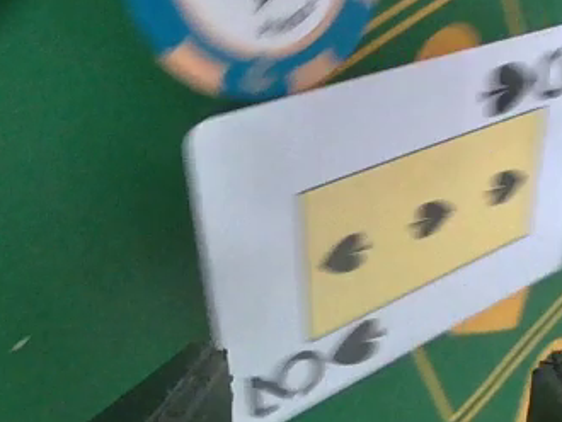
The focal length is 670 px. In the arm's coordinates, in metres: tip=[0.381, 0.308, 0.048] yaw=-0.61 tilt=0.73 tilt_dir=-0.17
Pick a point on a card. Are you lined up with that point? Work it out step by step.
Card: pixel (373, 208)
Where the gripper would land if lowered vertically: (282, 316)
Error right in the picture: about 0.020 m
Error up in the picture: about 0.017 m
Picture right, in the arm's axes = (cos(yaw), sin(yaw)) = (cos(-0.61), sin(-0.61)) = (0.820, -0.573)
Picture up, in the arm's axes = (-sin(yaw), cos(yaw)) = (0.573, 0.820)
Move = error right * picture right + error up * picture up = 0.020 * (0.820, -0.573) + 0.017 * (0.573, 0.820) = (0.026, 0.002) m
Target = tip + move = (0.381, 0.308) + (0.026, 0.002) = (0.407, 0.310) m
Distance to move = sqrt(0.026^2 + 0.002^2) = 0.026 m
Lined up (within 0.02 m)? 0.026 >= 0.02, so no
